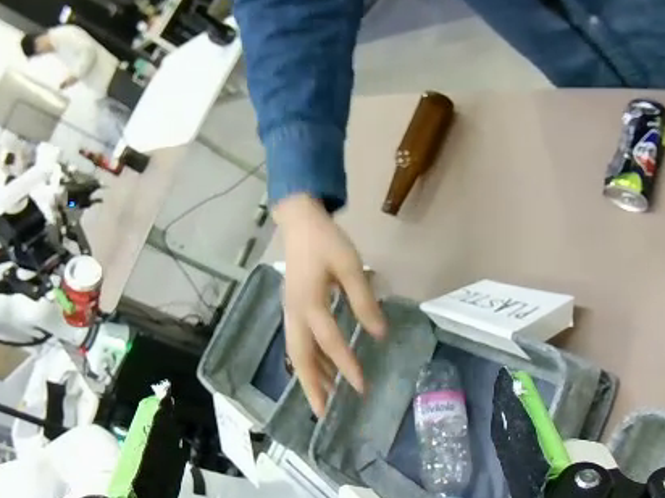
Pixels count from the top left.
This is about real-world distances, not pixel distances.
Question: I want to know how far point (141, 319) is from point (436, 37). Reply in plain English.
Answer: I get 1.81 m.

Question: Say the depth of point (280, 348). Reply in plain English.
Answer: Around 0.94 m.

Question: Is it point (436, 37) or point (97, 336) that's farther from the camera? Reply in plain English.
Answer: Point (436, 37) is more distant.

